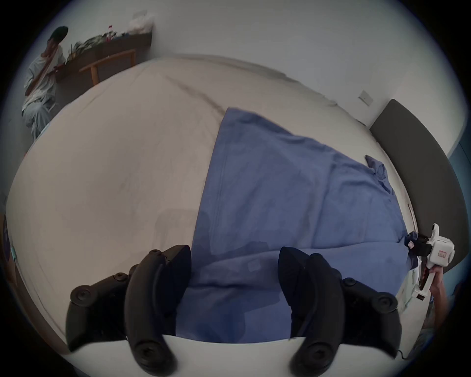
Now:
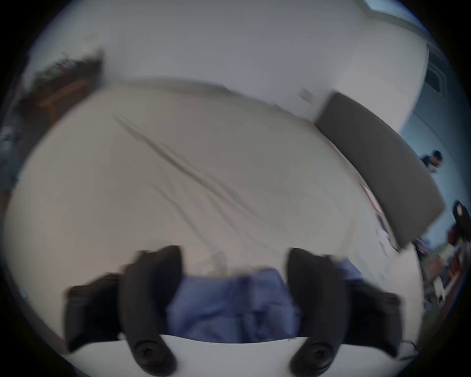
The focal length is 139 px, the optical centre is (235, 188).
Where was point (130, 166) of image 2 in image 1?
[176, 119]
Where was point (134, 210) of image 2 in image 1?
[172, 172]
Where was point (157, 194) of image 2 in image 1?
[211, 157]
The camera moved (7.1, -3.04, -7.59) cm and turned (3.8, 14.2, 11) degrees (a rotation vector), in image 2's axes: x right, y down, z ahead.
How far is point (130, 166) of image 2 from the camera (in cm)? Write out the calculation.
Same point in image 1: (176, 119)
Lens distortion: too large to triangulate
Depth ~ 25.6 cm
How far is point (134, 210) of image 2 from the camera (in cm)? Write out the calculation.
Same point in image 1: (172, 172)
Lens distortion: too large to triangulate
Depth ~ 20.9 cm
